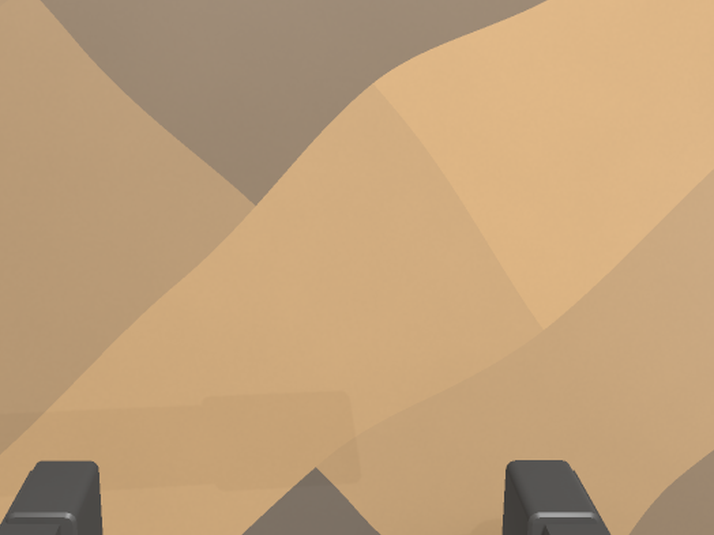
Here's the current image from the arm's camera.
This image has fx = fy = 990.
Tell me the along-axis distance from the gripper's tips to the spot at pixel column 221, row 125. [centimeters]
3.1
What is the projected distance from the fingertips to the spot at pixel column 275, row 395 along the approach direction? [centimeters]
2.5
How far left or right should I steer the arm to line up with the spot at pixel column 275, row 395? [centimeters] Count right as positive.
-0.5
